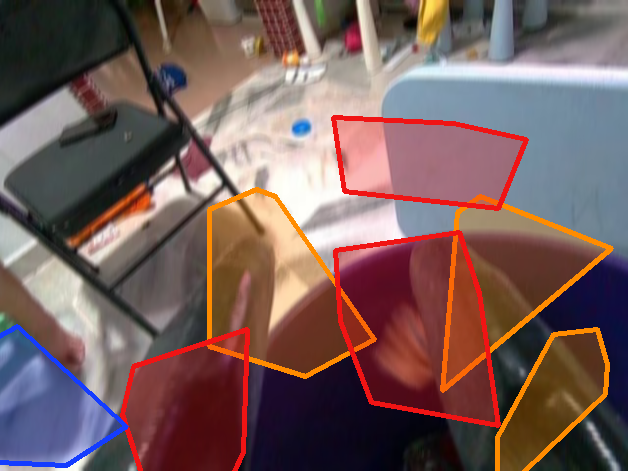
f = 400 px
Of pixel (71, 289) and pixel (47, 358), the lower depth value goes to pixel (47, 358).
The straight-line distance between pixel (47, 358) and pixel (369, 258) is 44.7 inches.
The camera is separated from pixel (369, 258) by 10.2 inches.
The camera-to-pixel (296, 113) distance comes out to 61.5 inches.
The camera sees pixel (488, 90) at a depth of 11.5 inches.
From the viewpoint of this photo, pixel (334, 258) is 40.7 inches away.
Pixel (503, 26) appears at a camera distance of 51.3 inches.
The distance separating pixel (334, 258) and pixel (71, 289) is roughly 34.3 inches.
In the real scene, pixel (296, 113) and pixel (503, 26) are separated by 30.1 inches, point to point.
